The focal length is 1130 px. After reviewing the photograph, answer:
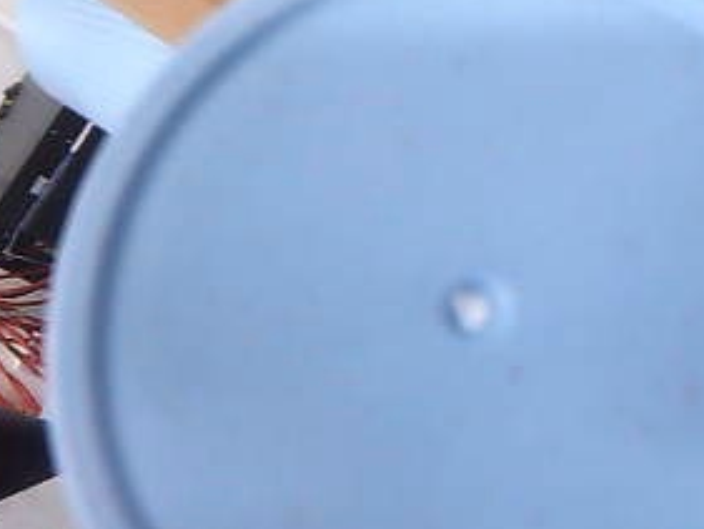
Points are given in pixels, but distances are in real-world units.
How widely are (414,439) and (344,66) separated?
0.030 metres

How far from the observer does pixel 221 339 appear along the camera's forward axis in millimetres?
91

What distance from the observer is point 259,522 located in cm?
8.8

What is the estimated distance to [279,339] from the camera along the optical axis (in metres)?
0.090

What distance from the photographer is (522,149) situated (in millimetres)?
88

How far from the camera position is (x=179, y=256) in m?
0.093

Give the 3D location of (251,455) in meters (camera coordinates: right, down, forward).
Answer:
(-0.007, 0.014, 0.089)

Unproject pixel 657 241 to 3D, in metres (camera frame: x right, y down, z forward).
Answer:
(0.023, -0.002, 0.085)

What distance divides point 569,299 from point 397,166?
17 mm

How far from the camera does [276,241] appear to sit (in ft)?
0.299

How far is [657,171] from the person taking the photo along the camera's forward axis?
3.36 inches

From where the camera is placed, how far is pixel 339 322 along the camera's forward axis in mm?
89

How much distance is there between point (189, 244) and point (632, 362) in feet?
0.118

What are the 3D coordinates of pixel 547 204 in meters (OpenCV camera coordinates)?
(0.015, -0.005, 0.087)

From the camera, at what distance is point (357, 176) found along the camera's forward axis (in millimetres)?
90
